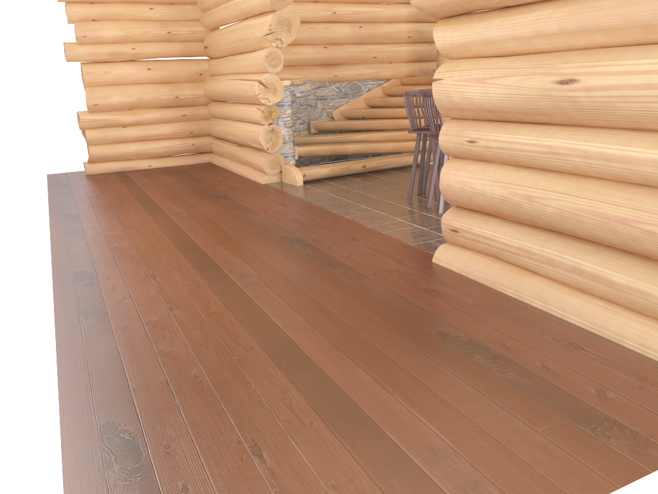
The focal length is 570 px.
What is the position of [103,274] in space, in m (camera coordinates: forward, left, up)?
(4.92, 1.95, -0.24)

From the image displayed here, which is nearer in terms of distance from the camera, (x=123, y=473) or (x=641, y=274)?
(x=123, y=473)

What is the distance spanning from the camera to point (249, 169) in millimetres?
9394

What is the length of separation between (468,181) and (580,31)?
1.31 m

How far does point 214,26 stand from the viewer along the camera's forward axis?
33.9ft

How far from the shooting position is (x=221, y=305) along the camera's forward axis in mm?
4121

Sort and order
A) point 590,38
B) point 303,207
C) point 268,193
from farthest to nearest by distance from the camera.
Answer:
1. point 268,193
2. point 303,207
3. point 590,38

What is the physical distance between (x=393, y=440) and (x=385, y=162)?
7115mm

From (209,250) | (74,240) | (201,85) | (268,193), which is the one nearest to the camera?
(209,250)

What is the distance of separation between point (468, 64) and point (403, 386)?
253 cm

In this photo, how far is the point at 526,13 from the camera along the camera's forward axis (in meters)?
3.75

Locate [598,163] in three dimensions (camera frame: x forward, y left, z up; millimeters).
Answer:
(3310, -1566, 483)

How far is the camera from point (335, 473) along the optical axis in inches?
91.6

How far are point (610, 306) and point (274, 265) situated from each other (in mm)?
2655

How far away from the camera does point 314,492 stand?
7.30ft

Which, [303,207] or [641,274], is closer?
[641,274]

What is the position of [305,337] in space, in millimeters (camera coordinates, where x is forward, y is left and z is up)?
(3549, 146, -562)

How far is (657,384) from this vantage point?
9.35 feet

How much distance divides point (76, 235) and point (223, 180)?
3.32 m

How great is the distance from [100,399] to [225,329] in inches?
37.7

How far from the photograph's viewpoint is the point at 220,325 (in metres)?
3.78

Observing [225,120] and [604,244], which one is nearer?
[604,244]

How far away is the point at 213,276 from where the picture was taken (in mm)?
4722
